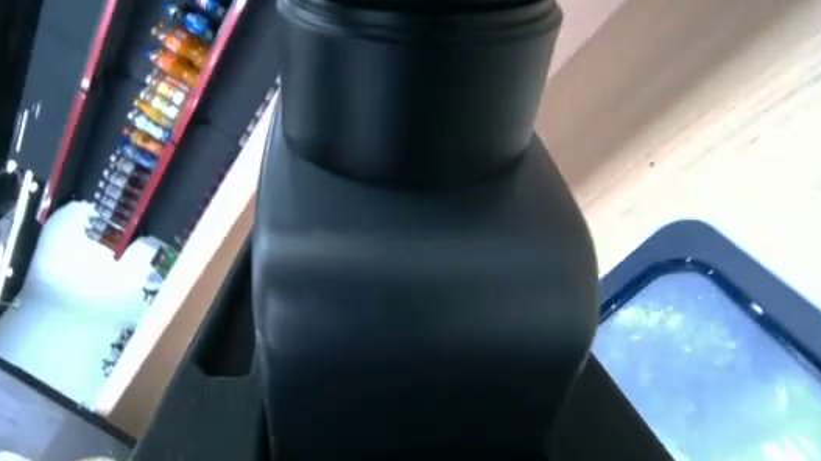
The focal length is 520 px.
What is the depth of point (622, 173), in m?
0.290
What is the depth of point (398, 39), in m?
0.052
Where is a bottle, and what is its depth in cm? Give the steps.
Position in the image: (178, 41)
Edges: (155, 27), (206, 57)
Apparent size = √((206 − 155)² + (57 − 27)²) = 59 px
True size ≈ 20.8 cm
Distance = focal length × true size ÷ apparent size = 520 × 20.8 ÷ 59 = 183.3 cm
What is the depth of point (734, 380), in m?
0.128
